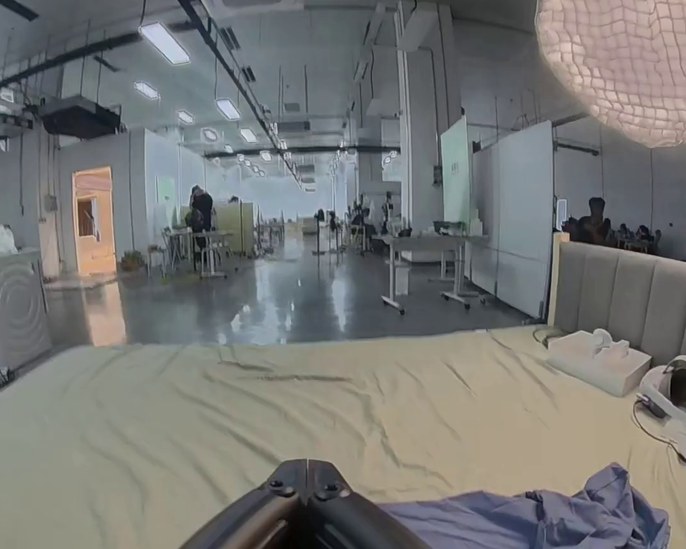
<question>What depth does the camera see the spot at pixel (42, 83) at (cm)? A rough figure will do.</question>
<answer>Approx. 477 cm</answer>
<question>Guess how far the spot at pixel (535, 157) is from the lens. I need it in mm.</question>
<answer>Approx. 2908 mm</answer>
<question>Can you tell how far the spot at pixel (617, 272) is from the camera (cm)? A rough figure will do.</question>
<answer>Approx. 99 cm</answer>
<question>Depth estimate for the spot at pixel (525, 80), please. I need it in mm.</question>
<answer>Approx. 6559 mm</answer>
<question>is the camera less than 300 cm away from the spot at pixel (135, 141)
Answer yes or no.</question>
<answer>No</answer>
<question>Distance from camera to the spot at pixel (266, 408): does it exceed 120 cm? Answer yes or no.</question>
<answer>No</answer>
